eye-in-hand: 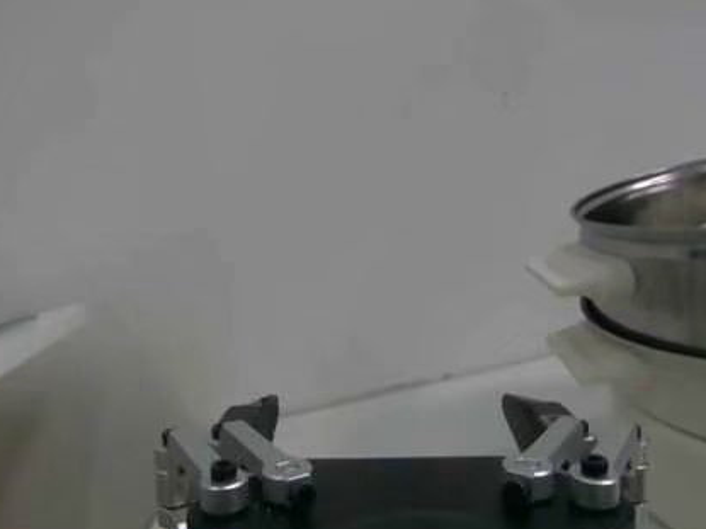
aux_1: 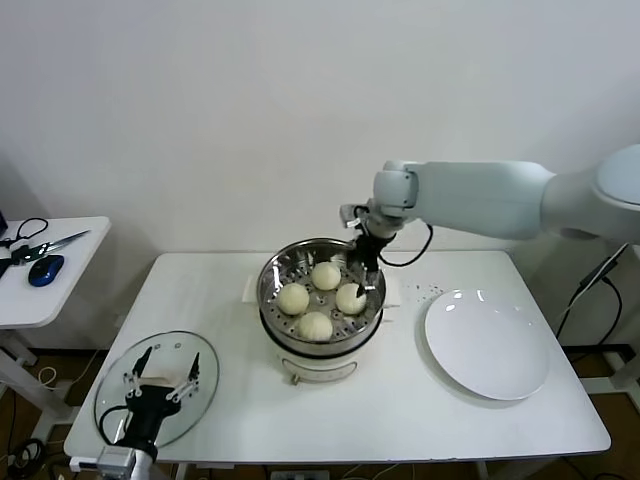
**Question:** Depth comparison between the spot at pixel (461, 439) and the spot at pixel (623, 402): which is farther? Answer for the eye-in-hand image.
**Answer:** spot at pixel (461, 439)

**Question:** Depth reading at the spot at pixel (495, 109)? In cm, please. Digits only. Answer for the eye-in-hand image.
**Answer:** 63.4

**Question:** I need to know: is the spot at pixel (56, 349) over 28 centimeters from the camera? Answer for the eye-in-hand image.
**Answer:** yes

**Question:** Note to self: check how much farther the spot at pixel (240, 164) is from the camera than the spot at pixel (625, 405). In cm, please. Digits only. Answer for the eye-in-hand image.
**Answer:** 27.5

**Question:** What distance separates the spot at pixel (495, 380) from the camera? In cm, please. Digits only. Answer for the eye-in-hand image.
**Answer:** 65.7

